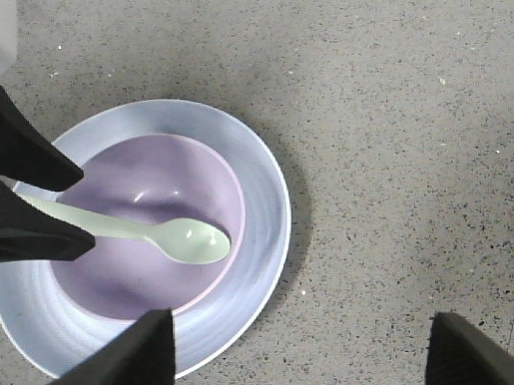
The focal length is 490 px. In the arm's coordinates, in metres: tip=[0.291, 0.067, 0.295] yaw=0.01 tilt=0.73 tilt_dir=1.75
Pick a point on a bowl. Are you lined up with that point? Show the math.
Bowl: at (151, 179)
Going straight down, the gripper lands at: (347, 381)
Error right in the image ~ -0.150 m
Error up in the image ~ 0.149 m
Image right, in the arm's axes = (cos(yaw), sin(yaw)) = (cos(0.01), sin(0.01)) = (1.000, 0.010)
Image up, in the arm's axes = (-sin(yaw), cos(yaw)) = (-0.010, 1.000)
Move = error right * image right + error up * image up = -0.150 * (1.000, 0.010) + 0.149 * (-0.010, 1.000) = (-0.151, 0.147) m
New position = tip + move = (0.291, 0.067) + (-0.151, 0.147) = (0.140, 0.214) m
Distance to move = sqrt((-0.151)**2 + 0.147**2) = 0.211 m
Lined up (within 0.02 m)? 0.211 >= 0.02, so no
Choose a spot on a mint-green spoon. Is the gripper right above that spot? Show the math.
Mint-green spoon: at (187, 239)
Going straight down, the gripper lands at: (347, 381)
Error right in the image ~ -0.114 m
Error up in the image ~ 0.096 m
Image right, in the arm's axes = (cos(yaw), sin(yaw)) = (cos(0.01), sin(0.01)) = (1.000, 0.010)
Image up, in the arm's axes = (-sin(yaw), cos(yaw)) = (-0.010, 1.000)
Move = error right * image right + error up * image up = -0.114 * (1.000, 0.010) + 0.096 * (-0.010, 1.000) = (-0.115, 0.095) m
New position = tip + move = (0.291, 0.067) + (-0.115, 0.095) = (0.176, 0.162) m
Distance to move = sqrt((-0.115)**2 + 0.095**2) = 0.149 m
Lined up (within 0.02 m)? 0.149 >= 0.02, so no
